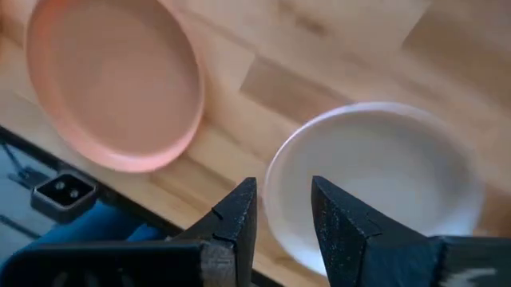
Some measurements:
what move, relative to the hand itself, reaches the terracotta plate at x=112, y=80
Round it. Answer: left 16 cm, up 2 cm, forward 17 cm
